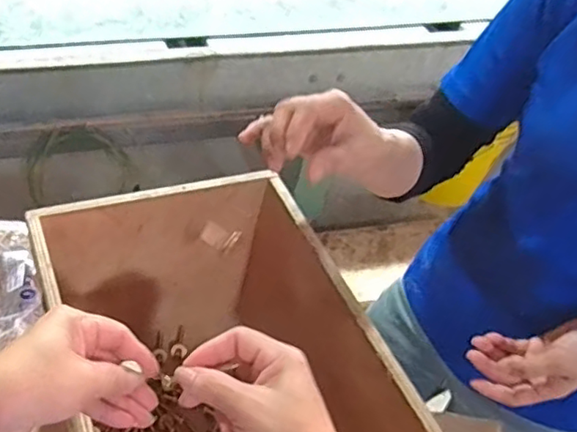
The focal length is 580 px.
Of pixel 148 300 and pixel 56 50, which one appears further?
pixel 56 50

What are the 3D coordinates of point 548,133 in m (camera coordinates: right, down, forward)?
(0.249, -0.076, 0.670)

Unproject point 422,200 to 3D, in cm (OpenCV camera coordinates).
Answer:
(47.5, -4.0, 237.9)

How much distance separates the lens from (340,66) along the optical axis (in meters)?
1.808

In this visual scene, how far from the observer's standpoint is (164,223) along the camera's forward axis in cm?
61.4

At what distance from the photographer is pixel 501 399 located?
64.3 centimetres

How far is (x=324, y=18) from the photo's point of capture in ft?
5.927

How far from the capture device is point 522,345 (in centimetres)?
68.0

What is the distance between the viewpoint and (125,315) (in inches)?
26.96

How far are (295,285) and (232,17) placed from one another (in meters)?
1.248

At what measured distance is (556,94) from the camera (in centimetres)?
66.1

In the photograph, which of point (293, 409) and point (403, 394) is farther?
point (403, 394)

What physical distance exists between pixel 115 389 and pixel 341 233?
1.775 metres

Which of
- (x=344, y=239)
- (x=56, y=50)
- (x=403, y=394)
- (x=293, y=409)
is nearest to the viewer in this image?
(x=293, y=409)

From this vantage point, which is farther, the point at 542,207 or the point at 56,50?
the point at 56,50

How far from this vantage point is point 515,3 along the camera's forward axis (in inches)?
27.84

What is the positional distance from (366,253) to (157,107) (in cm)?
82.3

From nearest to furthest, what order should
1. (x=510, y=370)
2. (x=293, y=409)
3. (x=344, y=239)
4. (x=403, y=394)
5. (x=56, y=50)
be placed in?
(x=293, y=409), (x=403, y=394), (x=510, y=370), (x=56, y=50), (x=344, y=239)

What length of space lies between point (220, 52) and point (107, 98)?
0.322m

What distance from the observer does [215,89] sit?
1676 millimetres

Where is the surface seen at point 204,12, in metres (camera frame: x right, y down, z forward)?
(-0.250, -0.558, 1.700)

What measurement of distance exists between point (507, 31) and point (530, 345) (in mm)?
332

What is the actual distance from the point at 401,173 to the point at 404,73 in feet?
4.022
